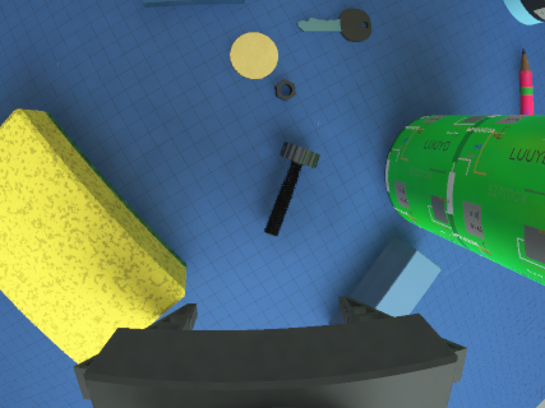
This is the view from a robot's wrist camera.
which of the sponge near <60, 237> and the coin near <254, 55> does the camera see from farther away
coin

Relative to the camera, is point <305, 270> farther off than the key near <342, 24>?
Yes

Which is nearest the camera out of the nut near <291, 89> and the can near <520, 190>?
can

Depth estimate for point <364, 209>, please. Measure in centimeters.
20.4

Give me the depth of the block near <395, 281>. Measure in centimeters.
18.6

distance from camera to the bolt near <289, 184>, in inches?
7.0

